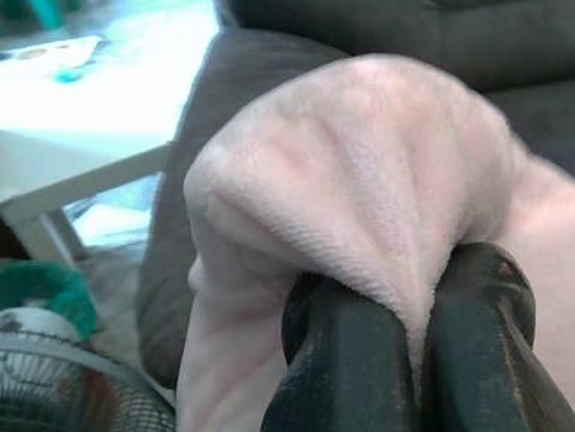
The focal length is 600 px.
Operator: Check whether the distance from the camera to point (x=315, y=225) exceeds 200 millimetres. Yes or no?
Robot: No.
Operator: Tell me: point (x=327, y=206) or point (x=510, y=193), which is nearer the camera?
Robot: Point (x=327, y=206).
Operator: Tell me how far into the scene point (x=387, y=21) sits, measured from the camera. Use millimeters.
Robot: Roughly 813 millimetres.
